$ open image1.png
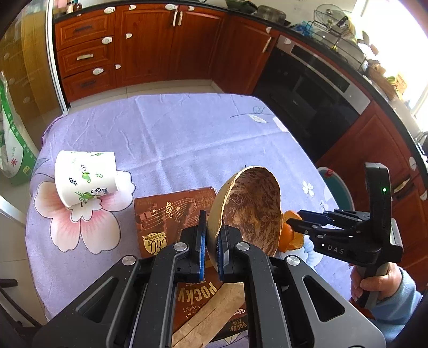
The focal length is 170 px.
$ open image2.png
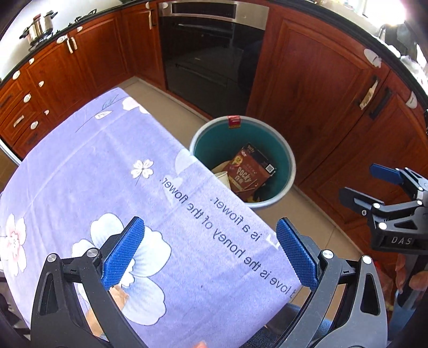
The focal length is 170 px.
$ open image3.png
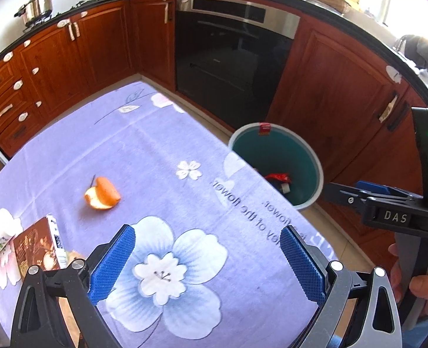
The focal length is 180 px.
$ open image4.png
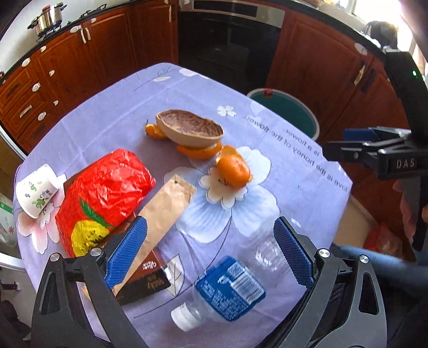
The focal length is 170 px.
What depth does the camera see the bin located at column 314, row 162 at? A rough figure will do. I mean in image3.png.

40 centimeters.

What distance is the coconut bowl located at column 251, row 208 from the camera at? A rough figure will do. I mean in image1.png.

16 centimeters.

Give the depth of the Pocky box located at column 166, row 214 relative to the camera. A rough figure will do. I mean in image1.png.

18 centimeters.

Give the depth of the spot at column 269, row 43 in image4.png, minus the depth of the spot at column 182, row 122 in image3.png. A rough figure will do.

16 centimeters.

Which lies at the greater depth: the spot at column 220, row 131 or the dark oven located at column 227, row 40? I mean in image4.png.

The dark oven located at column 227, row 40.

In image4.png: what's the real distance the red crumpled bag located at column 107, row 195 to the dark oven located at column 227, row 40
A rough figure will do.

82 centimeters.

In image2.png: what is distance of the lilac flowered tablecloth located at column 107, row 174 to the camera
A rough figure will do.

24 centimeters.

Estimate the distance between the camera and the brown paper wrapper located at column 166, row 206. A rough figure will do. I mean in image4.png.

18 centimeters.

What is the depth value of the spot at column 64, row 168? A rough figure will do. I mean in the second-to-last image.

25 centimeters.

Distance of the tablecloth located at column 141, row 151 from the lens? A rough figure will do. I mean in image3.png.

28 centimeters.

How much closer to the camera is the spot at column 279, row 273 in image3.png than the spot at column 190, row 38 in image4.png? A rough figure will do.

50 centimeters.

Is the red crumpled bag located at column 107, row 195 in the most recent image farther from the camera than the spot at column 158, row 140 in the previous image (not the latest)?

No.

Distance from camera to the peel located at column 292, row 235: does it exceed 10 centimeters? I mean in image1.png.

Yes.

